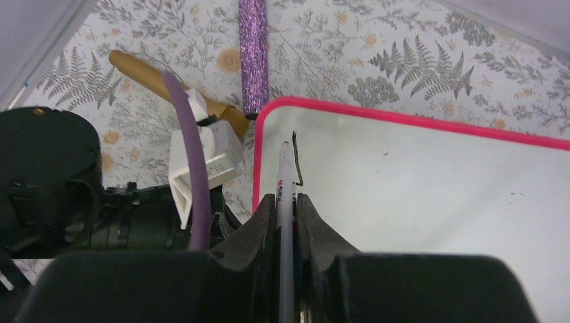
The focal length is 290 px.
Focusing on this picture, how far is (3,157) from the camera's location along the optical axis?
0.147 meters

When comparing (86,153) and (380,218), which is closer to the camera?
(86,153)

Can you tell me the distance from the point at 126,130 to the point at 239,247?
1.384ft

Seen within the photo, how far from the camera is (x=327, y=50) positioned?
44.4 centimetres

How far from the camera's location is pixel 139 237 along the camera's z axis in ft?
0.701

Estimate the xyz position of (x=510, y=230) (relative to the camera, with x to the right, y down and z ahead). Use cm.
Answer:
(19.1, 5.6, 24.6)

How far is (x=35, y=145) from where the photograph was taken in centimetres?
15.6

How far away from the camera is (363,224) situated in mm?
262

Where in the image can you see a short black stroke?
(296, 157)

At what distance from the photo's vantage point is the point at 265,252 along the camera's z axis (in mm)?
83

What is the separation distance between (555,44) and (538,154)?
0.367 metres

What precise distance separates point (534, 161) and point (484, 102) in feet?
0.835

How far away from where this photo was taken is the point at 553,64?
1.421 ft

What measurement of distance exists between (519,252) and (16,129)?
38.0cm

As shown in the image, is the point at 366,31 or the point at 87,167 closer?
the point at 87,167

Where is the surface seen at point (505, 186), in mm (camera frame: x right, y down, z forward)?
(170, 17, 225)

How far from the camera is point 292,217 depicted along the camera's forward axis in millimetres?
117

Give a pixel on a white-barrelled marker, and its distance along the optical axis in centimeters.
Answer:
(286, 175), 14.3 centimeters

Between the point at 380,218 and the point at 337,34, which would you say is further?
the point at 337,34
